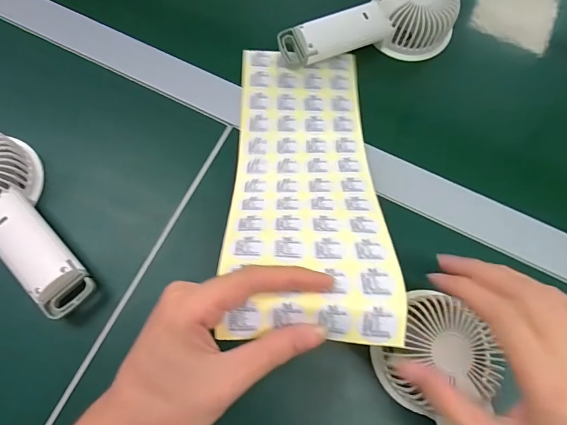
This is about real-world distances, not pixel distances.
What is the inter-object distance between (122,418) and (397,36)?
39.3 cm

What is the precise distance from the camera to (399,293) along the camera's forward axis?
0.23m

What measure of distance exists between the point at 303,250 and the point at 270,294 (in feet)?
0.14

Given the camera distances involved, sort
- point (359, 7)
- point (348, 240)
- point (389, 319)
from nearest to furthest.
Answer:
point (389, 319) → point (348, 240) → point (359, 7)

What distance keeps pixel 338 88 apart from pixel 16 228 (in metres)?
0.31

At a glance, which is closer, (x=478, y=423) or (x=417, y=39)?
(x=478, y=423)

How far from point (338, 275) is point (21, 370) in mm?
585

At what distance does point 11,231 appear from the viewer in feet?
0.95

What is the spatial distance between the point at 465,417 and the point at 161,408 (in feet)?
0.55

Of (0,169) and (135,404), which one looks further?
(0,169)

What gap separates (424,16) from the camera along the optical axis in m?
0.38

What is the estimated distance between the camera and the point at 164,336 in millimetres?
207

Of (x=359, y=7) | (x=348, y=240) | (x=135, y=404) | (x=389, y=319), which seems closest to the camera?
(x=135, y=404)

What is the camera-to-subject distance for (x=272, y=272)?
0.722 feet

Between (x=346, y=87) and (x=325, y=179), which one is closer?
(x=325, y=179)

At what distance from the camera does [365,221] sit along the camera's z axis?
276 mm

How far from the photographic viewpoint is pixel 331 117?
0.36m

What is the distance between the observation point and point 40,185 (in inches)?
13.05

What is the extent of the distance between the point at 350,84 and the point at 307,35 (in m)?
0.06

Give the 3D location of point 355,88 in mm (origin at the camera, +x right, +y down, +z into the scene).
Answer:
(71, -122, 381)

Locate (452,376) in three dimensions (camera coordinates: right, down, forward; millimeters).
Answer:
(117, 113, 271)

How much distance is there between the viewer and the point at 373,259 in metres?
0.25

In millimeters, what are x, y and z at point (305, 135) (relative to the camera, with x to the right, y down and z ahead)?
(21, -71, 355)
